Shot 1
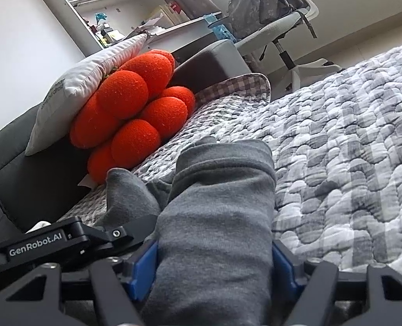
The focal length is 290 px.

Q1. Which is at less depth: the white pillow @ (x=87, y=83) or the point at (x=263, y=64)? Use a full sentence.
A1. The nearer to the camera, of the white pillow @ (x=87, y=83) and the point at (x=263, y=64), is the white pillow @ (x=87, y=83).

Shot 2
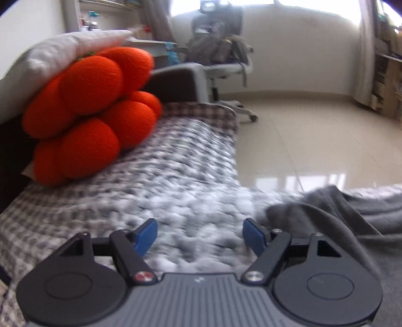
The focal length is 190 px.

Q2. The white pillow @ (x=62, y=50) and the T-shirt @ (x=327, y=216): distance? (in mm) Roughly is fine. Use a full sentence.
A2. The actual distance between the white pillow @ (x=62, y=50) and the T-shirt @ (x=327, y=216) is close to 480 mm.

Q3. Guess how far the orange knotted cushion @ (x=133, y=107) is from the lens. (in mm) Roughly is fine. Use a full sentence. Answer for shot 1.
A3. From the lens, the orange knotted cushion @ (x=133, y=107) is about 696 mm away.

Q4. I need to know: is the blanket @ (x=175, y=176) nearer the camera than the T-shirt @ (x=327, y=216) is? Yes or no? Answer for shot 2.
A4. No.

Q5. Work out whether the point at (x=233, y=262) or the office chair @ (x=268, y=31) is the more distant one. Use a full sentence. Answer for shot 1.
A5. Between the point at (x=233, y=262) and the office chair @ (x=268, y=31), the object deeper in the scene is the office chair @ (x=268, y=31).

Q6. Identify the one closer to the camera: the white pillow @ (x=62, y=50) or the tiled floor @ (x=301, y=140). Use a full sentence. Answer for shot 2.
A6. Weighing the white pillow @ (x=62, y=50) against the tiled floor @ (x=301, y=140) for camera distance, the nearer is the white pillow.

